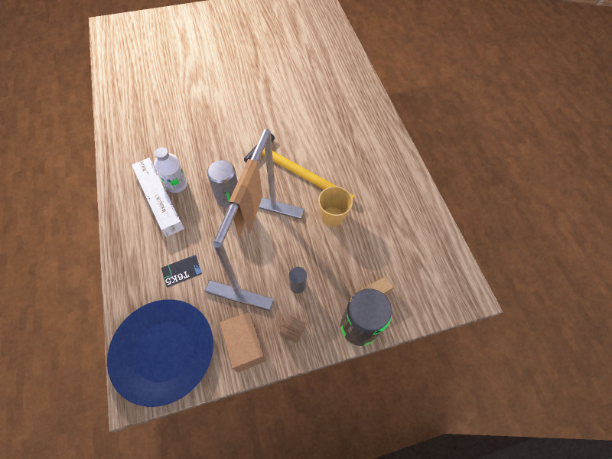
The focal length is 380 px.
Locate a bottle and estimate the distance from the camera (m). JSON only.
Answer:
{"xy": [170, 170], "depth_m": 0.935}

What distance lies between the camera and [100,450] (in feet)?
4.552

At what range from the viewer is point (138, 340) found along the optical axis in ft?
2.734

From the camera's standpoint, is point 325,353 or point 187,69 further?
point 187,69

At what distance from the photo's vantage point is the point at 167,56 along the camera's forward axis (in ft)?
4.121

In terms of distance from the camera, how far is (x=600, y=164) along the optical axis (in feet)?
6.735

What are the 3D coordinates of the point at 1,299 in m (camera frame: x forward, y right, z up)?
(1.633, -1.299, -0.299)

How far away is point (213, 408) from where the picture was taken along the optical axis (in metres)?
1.462

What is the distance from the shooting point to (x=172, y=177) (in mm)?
956

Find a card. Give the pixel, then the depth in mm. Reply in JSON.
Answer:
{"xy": [181, 271], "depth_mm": 913}

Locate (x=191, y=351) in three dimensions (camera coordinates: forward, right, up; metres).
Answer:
(0.826, -0.247, -0.264)

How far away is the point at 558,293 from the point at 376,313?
1.402 m

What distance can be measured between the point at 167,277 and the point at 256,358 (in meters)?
0.308

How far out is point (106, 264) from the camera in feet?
3.009

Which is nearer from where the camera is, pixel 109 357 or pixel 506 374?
pixel 109 357

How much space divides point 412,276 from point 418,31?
2.194 meters

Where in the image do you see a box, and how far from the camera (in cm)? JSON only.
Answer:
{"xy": [157, 197], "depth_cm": 96.1}

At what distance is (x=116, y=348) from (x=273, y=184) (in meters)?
0.491

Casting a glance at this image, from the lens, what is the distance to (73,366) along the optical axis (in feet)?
4.980

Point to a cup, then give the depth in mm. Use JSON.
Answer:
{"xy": [334, 205], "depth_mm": 996}

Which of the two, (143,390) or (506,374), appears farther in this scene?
(506,374)
